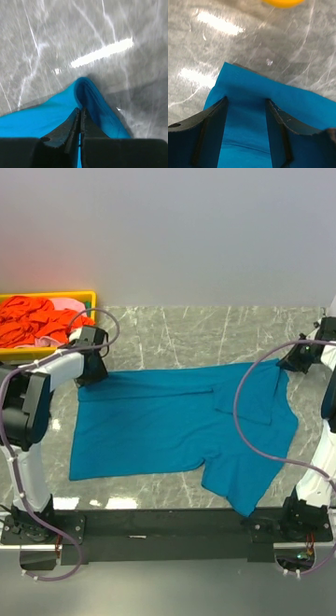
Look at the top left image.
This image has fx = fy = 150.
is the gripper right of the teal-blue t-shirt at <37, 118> Yes
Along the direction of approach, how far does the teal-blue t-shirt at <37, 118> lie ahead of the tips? 0.033 m ahead.
